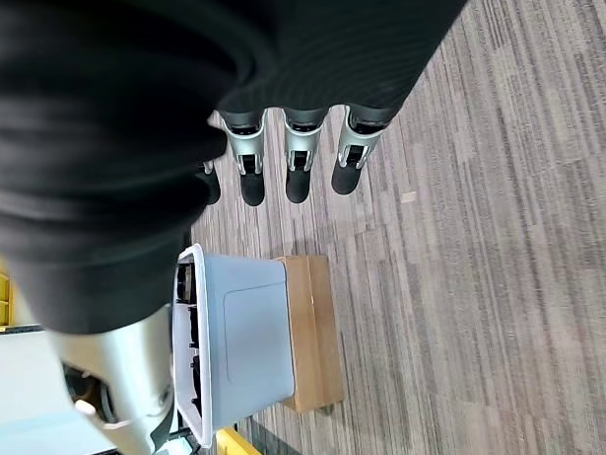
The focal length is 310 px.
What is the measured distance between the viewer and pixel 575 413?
0.489m

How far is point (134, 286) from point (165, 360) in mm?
30

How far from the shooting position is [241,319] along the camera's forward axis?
0.746 meters

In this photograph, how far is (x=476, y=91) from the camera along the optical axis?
60.9 centimetres

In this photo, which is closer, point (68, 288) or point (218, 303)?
point (68, 288)

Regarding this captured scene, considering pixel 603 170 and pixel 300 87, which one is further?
pixel 603 170

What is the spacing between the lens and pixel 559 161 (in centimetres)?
51.5

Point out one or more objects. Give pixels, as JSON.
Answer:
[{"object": "box", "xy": [241, 352]}]

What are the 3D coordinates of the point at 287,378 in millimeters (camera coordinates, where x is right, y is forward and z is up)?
(-40, 777, -386)

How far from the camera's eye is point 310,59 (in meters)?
0.066

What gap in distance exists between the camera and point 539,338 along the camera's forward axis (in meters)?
0.531

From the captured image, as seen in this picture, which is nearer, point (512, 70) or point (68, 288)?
point (68, 288)

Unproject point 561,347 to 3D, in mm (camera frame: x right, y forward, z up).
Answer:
(407, 508, -191)

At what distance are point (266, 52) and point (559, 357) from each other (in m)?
0.655

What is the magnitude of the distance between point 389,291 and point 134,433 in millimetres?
733

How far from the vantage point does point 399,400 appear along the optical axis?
2.395 feet

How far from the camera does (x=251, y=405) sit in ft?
2.305

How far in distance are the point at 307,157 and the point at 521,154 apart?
0.540 meters
